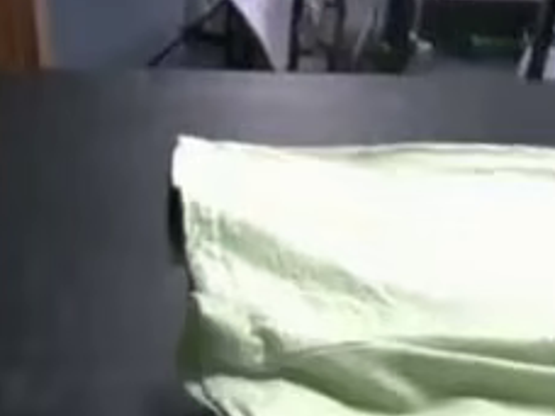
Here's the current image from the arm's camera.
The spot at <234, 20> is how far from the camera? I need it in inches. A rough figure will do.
roughly 144 inches
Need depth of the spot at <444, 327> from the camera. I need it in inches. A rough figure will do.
roughly 13 inches
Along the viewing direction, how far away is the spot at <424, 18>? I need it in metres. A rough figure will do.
roughly 4.16 metres
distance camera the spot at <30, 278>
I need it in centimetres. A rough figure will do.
roughly 36 centimetres
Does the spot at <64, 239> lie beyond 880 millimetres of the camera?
no
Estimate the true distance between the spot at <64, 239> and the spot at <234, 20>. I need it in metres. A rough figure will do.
roughly 3.38 metres
